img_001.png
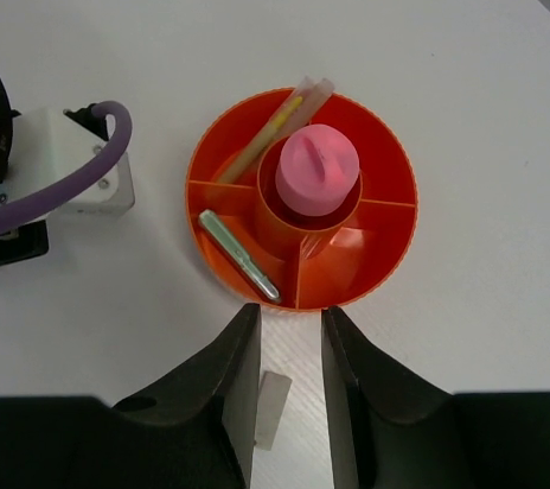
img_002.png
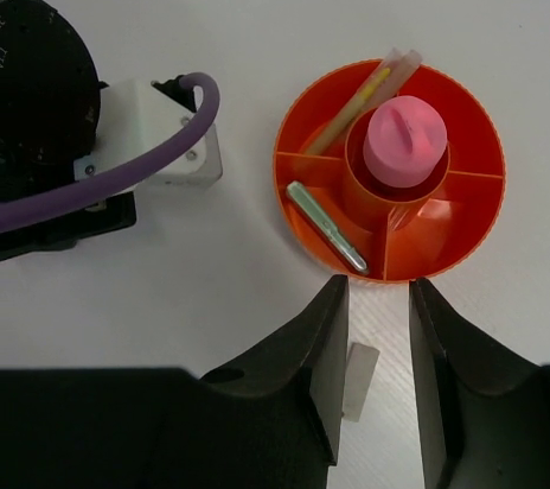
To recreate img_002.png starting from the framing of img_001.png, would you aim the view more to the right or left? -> left
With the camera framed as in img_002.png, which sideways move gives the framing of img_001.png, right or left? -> right
